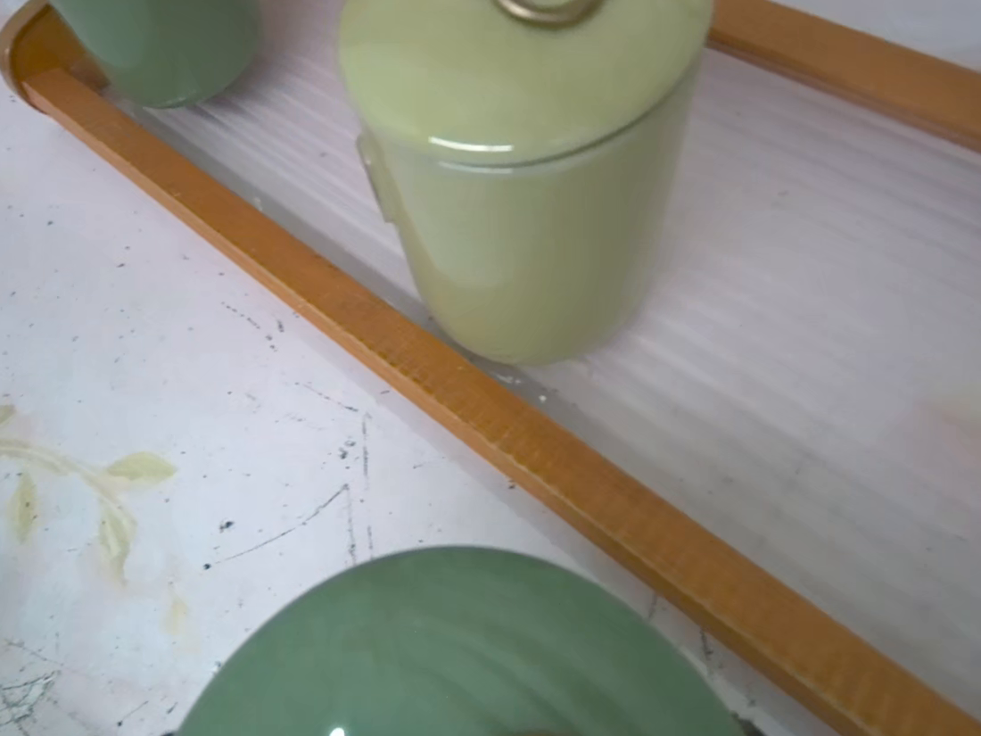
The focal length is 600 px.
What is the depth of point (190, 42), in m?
0.235
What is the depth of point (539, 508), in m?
0.189
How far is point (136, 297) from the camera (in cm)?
25.1
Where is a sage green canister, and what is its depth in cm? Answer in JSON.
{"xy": [524, 17], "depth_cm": 11.0}
